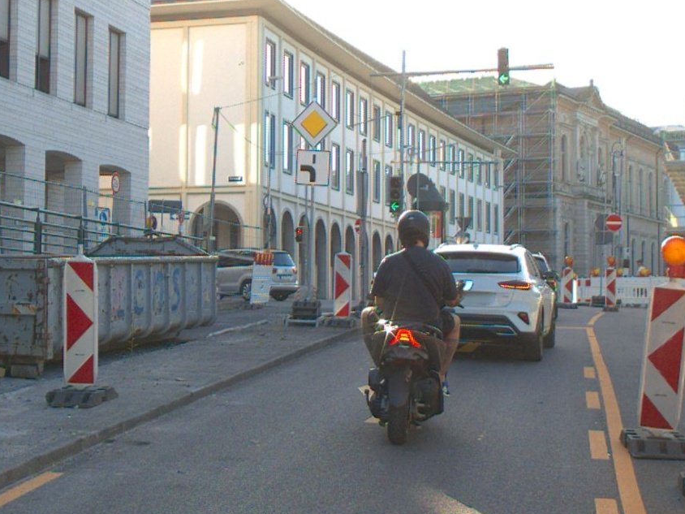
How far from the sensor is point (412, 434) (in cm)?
1001

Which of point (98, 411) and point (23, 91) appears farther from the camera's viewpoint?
point (23, 91)

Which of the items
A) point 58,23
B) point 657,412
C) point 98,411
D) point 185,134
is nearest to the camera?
point 657,412

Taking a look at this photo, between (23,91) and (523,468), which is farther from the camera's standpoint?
(23,91)

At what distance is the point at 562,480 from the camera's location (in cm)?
858

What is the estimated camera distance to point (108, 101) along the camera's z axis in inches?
1507

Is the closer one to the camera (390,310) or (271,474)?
(271,474)

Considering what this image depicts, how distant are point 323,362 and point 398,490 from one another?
8.13 m

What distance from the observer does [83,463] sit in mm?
8672

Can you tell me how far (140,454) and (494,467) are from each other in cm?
244

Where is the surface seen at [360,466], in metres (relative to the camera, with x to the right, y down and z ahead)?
(0.11, 1.33, 8.86)

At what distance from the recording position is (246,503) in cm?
760

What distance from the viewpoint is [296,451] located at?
31.1 ft

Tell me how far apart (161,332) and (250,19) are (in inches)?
1433

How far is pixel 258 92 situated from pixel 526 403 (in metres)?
41.6

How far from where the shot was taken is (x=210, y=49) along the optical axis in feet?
176

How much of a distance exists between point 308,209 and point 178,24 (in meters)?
10.7

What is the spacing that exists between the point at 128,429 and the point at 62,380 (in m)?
2.92

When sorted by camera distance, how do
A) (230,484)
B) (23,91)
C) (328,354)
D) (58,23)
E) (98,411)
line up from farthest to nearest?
1. (58,23)
2. (23,91)
3. (328,354)
4. (98,411)
5. (230,484)

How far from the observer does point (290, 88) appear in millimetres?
57960

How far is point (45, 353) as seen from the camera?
14.3 meters

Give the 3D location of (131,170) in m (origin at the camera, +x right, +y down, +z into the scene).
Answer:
(-6.48, -2.56, 40.01)

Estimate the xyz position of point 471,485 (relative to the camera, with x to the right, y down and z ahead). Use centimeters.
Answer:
(79, 134, 821)
